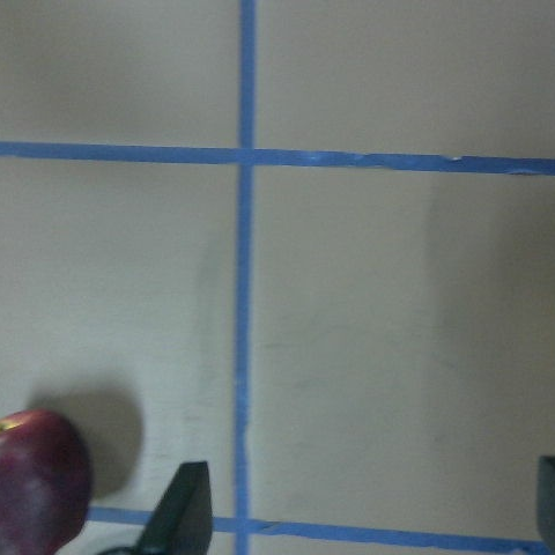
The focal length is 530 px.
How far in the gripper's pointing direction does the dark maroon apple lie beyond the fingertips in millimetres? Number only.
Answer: 158
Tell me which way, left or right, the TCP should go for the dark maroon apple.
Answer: left
